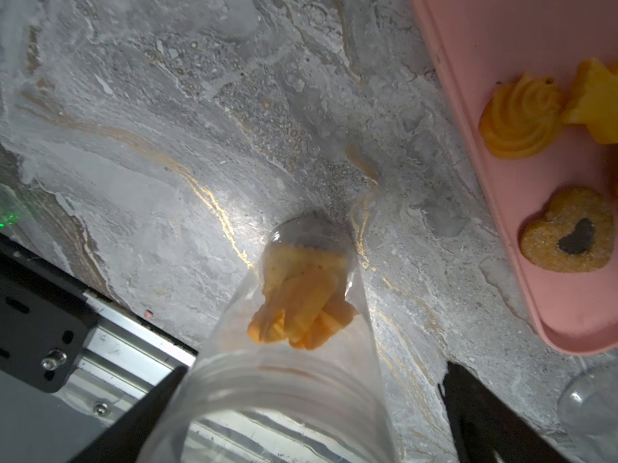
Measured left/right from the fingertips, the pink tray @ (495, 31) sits 3.4 in right.
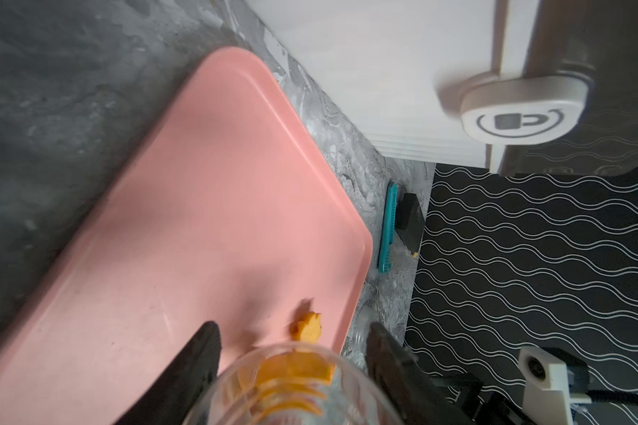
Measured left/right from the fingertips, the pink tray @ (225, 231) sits 1.7 in left.
